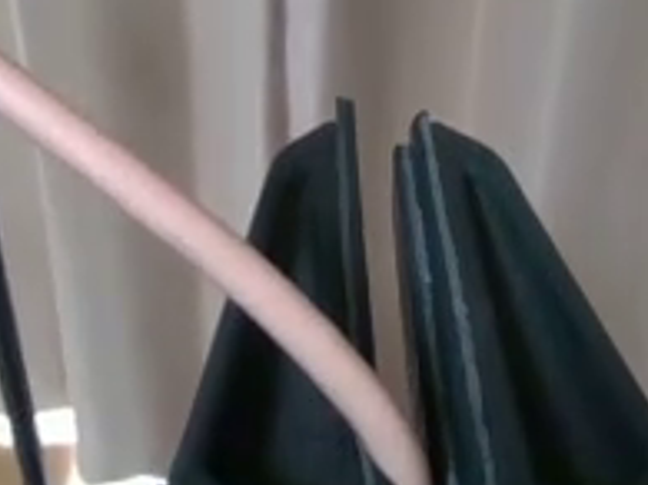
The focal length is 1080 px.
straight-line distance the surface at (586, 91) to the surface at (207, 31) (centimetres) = 26.8
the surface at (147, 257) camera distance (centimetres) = 98.6
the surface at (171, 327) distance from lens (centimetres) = 104.3
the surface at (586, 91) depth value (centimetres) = 70.3
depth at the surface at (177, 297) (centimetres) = 102.1
